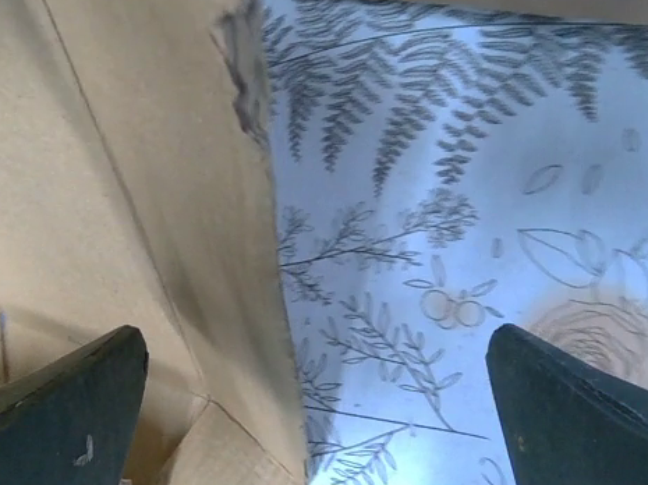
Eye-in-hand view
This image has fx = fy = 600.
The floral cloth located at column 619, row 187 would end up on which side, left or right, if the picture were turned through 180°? left
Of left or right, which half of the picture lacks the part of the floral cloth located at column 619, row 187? left
